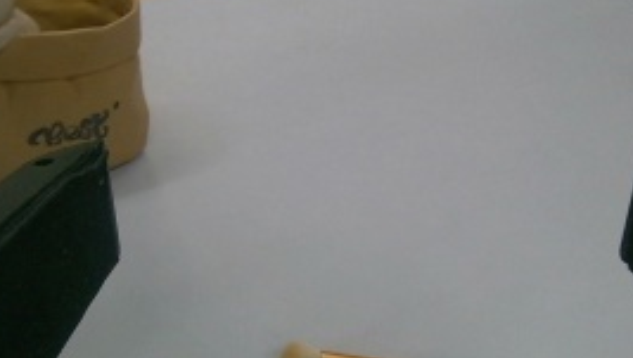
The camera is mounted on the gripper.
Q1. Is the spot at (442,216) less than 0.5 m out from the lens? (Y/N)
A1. Y

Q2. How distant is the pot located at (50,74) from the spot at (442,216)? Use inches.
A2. 7.3 in

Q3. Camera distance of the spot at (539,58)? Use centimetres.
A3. 40.4 cm

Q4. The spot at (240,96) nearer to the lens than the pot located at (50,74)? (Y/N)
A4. N

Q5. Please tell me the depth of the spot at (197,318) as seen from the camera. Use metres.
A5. 0.198 m

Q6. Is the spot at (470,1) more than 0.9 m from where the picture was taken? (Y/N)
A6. N

